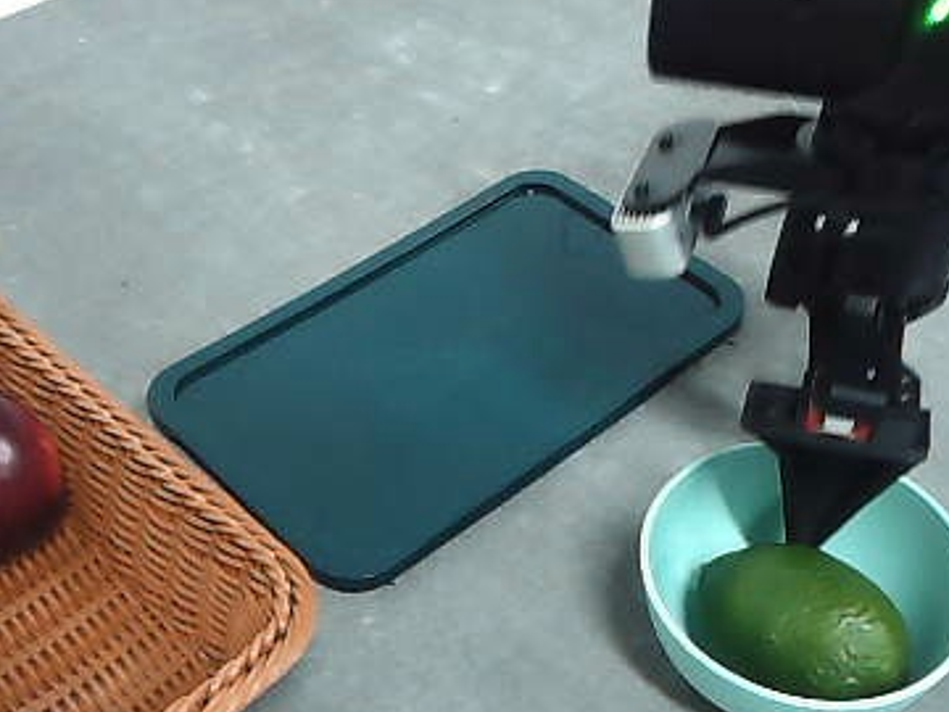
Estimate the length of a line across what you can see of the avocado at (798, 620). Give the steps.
Physical size: about 5.8 cm
Edge pixels: (798, 544), (798, 694)
Apparent size = 694 - 544 = 150 px
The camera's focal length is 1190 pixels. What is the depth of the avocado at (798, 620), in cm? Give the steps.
Distance from the camera = focal length * physical size / apparent size = 1190 * 5.8 / 150 = 46.0 cm
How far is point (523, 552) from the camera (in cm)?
50.1
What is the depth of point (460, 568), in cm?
49.5
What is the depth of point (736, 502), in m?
0.482
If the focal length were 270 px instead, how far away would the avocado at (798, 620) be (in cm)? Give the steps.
Distance from the camera = focal length * physical size / apparent size = 270 * 5.8 / 150 = 10.4 cm
